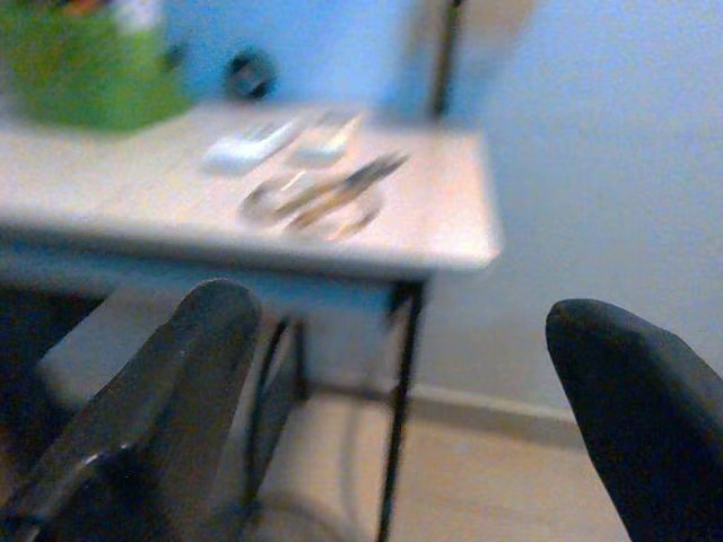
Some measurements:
- Give me the depth of pixel (345, 167). Answer in centimeters. Number only.
= 45.0
- How far off is pixel (499, 525) from whoever took this picture? Answer in centimeters. Number only.
= 85.5
- Pixel (629, 332) or pixel (355, 131): which one is nearer the camera?
= pixel (629, 332)
- What is the distance between the camera and pixel (391, 302)? Answer in centimeters. Number only.
= 37.4
- Is it the case that pixel (639, 330) lies farther from the camera than pixel (433, 241)?
= Nope.
- How far does pixel (629, 332) sit from pixel (433, 241)? Answer in centimeters. Number only.
= 28.1
